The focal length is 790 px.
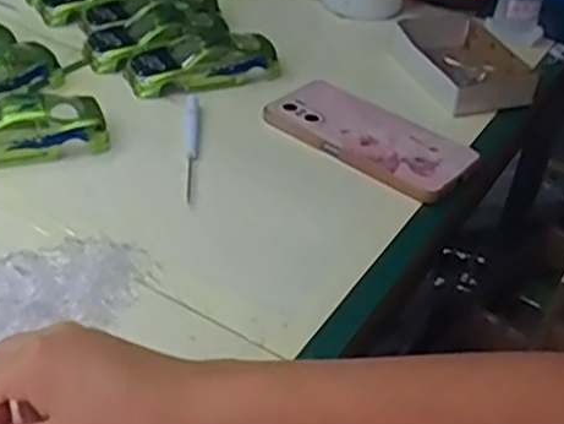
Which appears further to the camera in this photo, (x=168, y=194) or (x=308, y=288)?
(x=168, y=194)

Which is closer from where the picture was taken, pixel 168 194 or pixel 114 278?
pixel 114 278

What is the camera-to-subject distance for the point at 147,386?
336 millimetres

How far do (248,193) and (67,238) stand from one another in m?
0.128

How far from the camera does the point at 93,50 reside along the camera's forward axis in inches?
25.99

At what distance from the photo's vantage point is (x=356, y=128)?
59.5 cm

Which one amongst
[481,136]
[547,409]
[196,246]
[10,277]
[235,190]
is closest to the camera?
[547,409]

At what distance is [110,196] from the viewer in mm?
533

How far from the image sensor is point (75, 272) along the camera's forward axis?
46.5 centimetres

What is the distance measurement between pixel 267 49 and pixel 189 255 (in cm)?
24.1

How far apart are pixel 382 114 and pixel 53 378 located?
1.191 feet

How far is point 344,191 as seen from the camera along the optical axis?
22.16 inches

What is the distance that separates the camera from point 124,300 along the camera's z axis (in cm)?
45.3

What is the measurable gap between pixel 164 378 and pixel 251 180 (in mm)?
239

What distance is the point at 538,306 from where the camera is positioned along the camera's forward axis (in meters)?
0.642

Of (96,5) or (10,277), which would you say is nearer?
(10,277)

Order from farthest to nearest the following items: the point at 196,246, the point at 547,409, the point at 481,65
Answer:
the point at 481,65 → the point at 196,246 → the point at 547,409

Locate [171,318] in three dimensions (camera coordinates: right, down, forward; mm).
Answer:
(-63, 60, 449)

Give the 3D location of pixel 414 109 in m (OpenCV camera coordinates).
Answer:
(0.110, -0.085, 0.657)

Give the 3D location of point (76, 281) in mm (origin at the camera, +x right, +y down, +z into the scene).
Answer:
(-120, 40, 459)

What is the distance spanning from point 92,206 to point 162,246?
0.064m

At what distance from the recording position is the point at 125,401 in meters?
0.331

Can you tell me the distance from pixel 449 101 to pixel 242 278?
26.4 centimetres
